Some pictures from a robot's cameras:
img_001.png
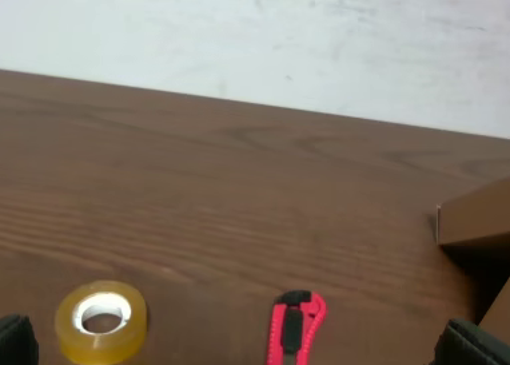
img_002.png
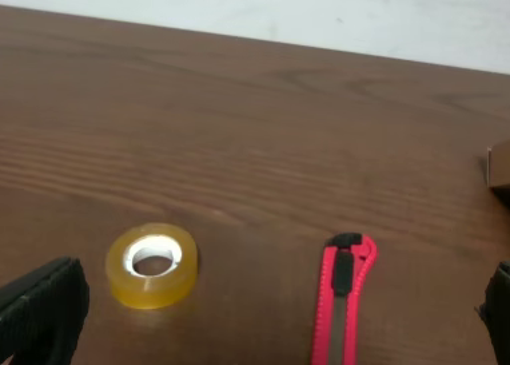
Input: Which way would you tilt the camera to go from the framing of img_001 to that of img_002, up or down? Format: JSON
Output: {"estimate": "down"}
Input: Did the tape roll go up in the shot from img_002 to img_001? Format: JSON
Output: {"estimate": "no"}
